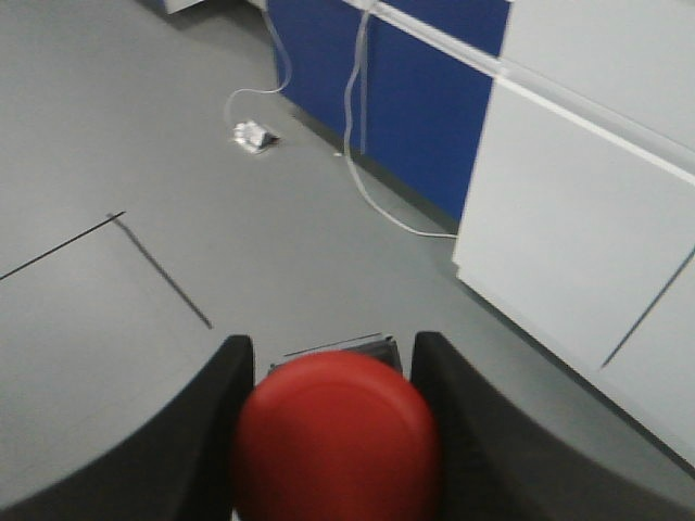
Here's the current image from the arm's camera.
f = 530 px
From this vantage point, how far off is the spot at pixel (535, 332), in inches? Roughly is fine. 47
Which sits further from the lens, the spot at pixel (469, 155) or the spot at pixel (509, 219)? spot at pixel (469, 155)
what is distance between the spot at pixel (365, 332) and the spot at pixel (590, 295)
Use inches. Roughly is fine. 20
